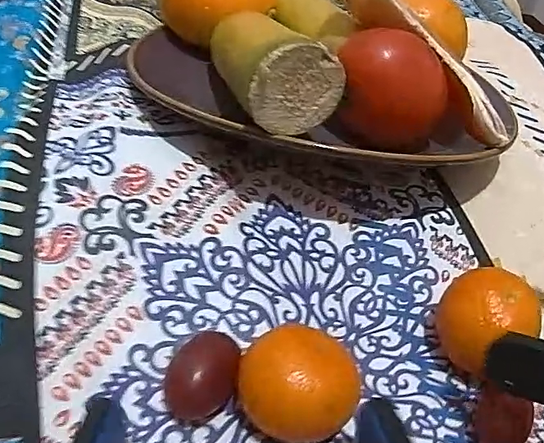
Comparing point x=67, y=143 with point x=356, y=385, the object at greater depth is point x=67, y=143.
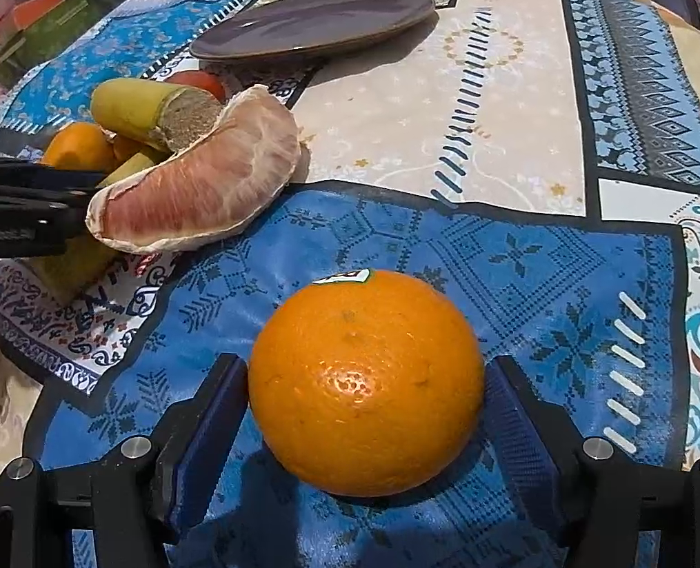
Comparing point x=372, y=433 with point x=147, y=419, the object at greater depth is point x=147, y=419.
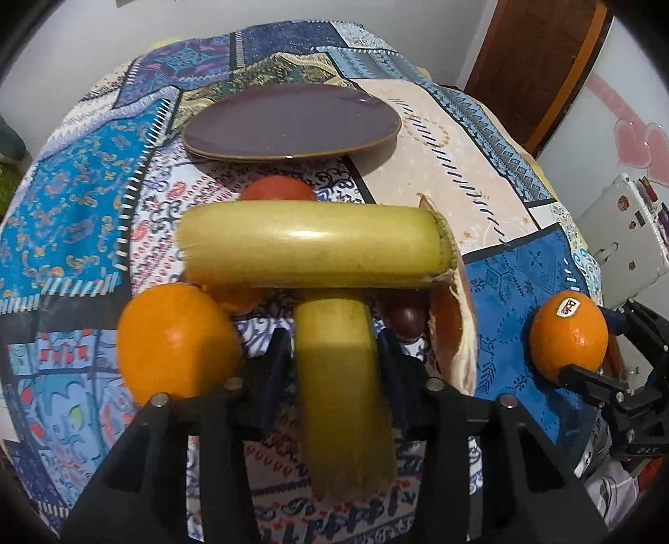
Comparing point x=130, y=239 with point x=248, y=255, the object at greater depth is point x=130, y=239.
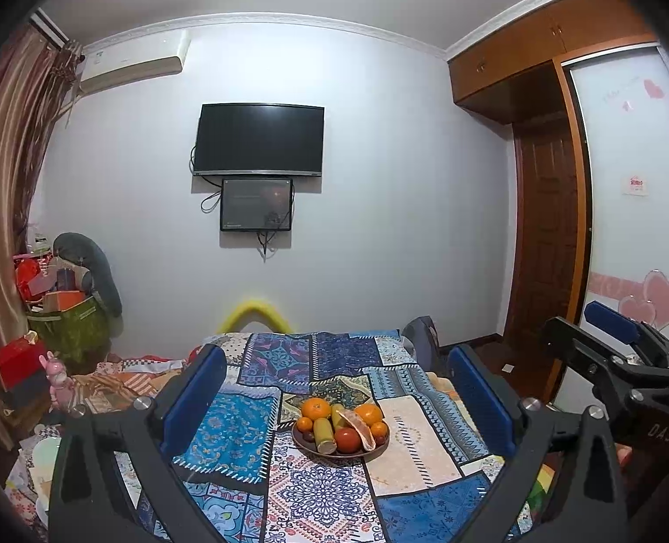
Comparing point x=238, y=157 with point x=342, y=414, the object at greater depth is point x=238, y=157.
